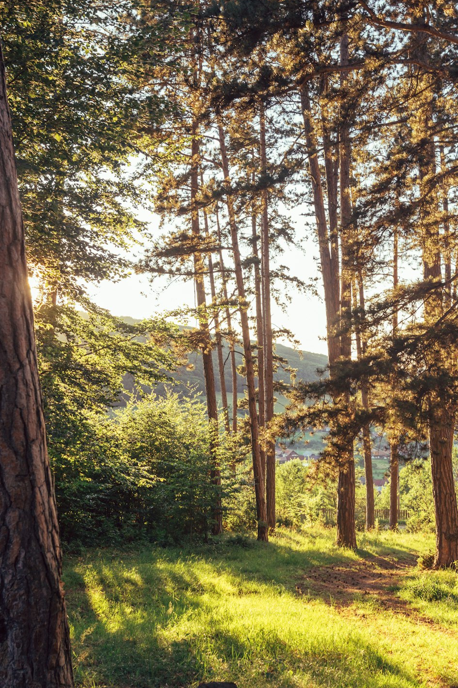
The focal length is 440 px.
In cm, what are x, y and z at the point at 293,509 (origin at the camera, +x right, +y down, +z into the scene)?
(397, 1015, 2706)

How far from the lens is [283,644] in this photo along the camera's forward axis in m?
4.92

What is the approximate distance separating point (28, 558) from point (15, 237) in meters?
1.66

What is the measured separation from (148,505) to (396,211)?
10.9 meters

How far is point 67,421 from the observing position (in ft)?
26.5

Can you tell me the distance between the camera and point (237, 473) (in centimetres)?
1464

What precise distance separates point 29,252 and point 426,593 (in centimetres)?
945

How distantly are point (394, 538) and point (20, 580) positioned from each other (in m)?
18.2

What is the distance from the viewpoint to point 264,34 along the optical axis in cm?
714

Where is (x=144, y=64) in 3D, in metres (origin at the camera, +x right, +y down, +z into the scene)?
(-1.60, -5.25, 8.49)

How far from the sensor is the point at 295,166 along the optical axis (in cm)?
844

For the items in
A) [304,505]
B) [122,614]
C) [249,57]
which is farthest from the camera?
[304,505]

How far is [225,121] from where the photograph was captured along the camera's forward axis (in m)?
8.69

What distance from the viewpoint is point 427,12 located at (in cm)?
691

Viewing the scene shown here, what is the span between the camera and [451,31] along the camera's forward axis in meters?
7.81

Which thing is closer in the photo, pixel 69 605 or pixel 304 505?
pixel 69 605

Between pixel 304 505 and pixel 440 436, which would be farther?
pixel 304 505

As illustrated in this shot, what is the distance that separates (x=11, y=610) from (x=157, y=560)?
28.3 ft

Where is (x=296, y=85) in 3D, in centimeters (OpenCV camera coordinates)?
(107, -405, 702)

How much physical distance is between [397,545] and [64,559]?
11.5 m

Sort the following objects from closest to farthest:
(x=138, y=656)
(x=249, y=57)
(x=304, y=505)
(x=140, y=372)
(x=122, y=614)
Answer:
(x=138, y=656) < (x=122, y=614) < (x=249, y=57) < (x=140, y=372) < (x=304, y=505)

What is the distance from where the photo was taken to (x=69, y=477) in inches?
447

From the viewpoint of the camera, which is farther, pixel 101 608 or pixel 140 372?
pixel 140 372
